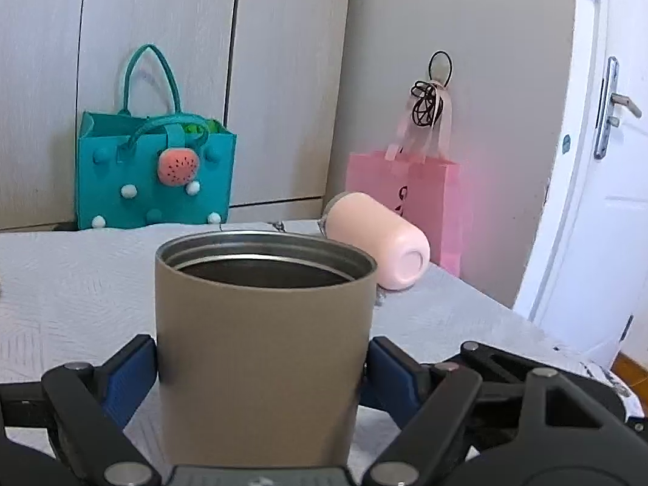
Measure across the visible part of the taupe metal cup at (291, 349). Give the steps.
Physical size ≈ 6.2 cm
Edges: (158, 349), (367, 349)
Apparent size = 367 - 158 = 209 px
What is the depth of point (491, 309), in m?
0.36
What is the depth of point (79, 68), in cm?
80.5
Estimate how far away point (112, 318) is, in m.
0.28
